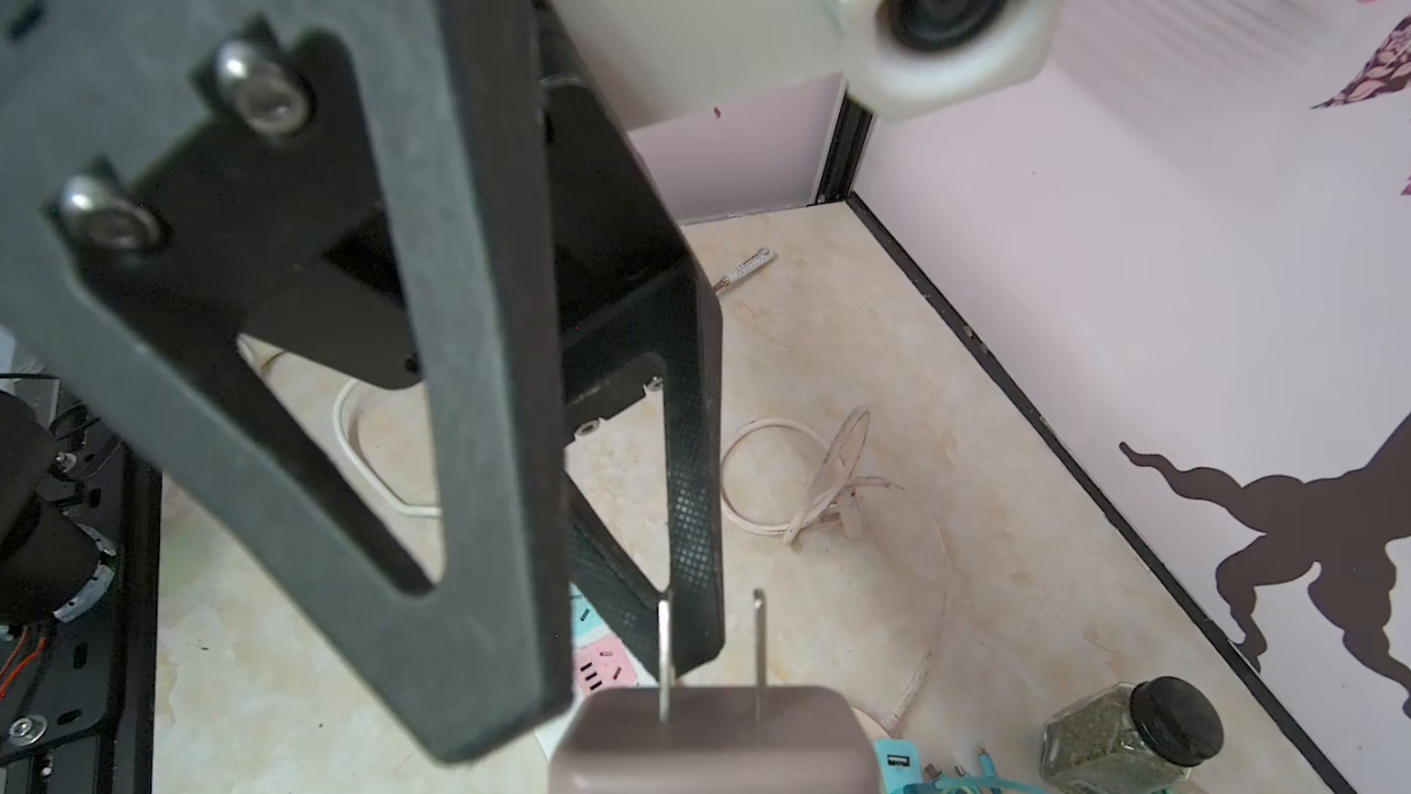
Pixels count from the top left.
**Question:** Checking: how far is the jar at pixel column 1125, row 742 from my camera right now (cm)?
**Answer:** 34.6

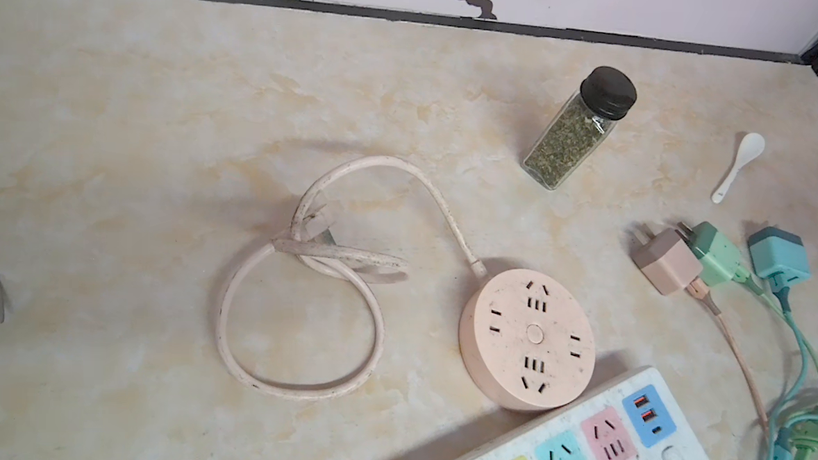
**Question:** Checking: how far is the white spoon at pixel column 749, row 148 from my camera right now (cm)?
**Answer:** 54.7

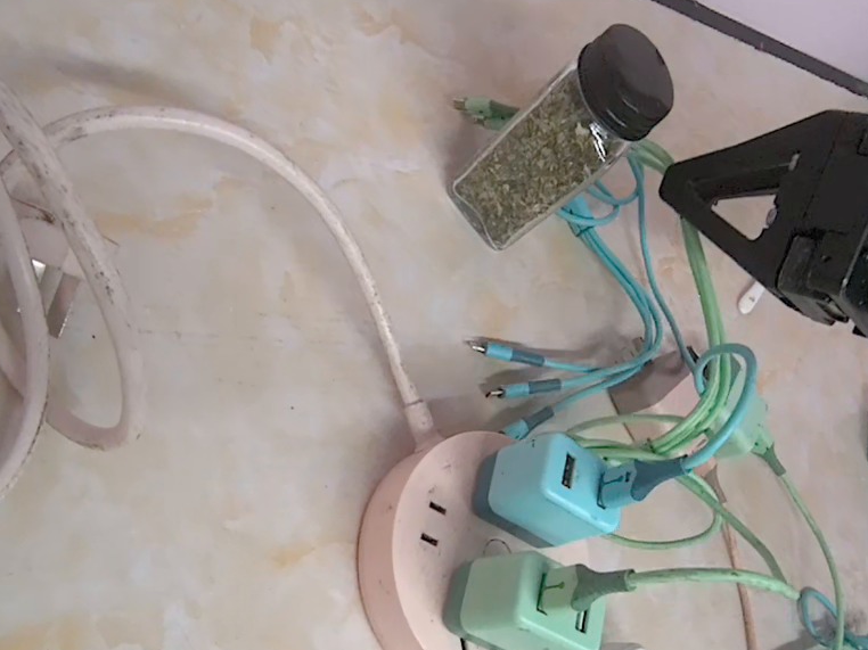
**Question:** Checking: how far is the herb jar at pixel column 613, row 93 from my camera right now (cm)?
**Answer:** 30.6

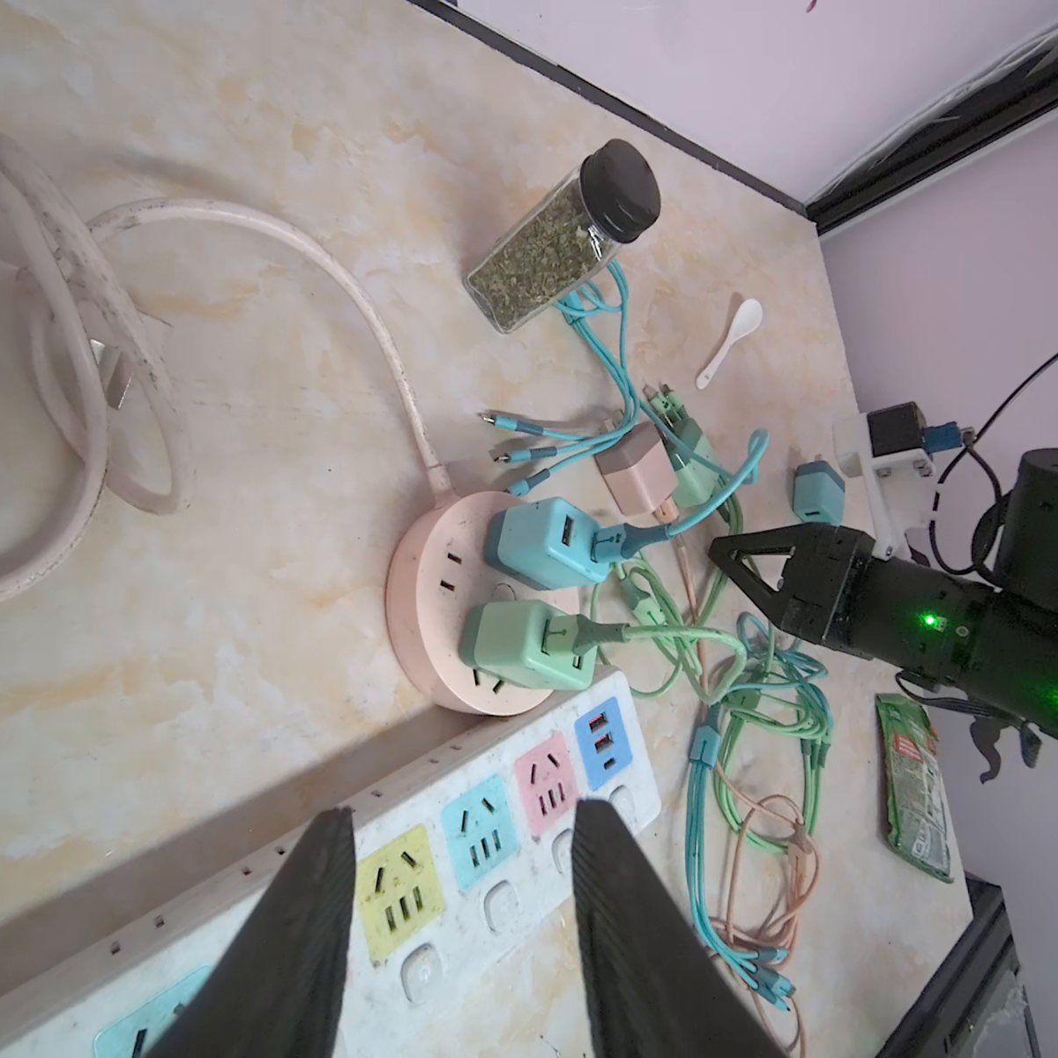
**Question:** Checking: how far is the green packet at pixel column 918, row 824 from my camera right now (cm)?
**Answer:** 52.0

